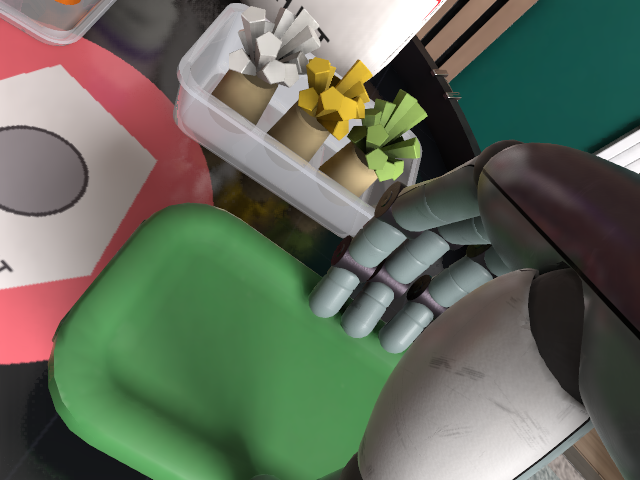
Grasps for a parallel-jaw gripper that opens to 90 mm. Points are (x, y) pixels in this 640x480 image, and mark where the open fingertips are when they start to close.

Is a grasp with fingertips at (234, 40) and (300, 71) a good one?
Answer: Yes

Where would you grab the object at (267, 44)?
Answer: [[236, 44], [298, 76]]

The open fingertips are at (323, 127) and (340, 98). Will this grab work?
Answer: Yes

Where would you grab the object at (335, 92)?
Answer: [[298, 121], [361, 103]]

